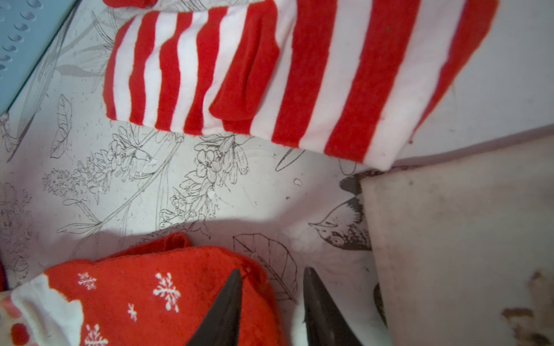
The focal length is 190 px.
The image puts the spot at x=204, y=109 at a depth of 12.6 cm.
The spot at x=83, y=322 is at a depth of 16.2 cm.
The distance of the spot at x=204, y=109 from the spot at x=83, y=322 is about 19.5 cm.
